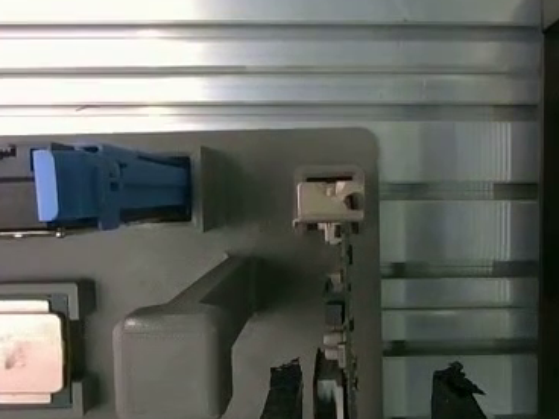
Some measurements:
(1) Depth check: which is nearer the camera, point <347, 375> or point <344, 64>? Answer in a sentence.
Solution: The closer one is point <347, 375>.
(2) Q: distance between point <547, 22> and point <271, 365>? Answer in a sentence.
Solution: It comes to 212 mm.
(3) What depth does the camera see point <424, 23> at? Tell me briefly.
Solution: Somewhere near 291 mm.
(4) Could you estimate how far point <169, 140> is from the camera? Tell me briefly.
Solution: Approximately 299 mm.
(5) How far is point <283, 237> from where the picture was taken? Tell me briefly.
Solution: Estimated at 297 mm.
(6) i need the depth for point <547, 22>
Tell me briefly.
Solution: Close to 265 mm.
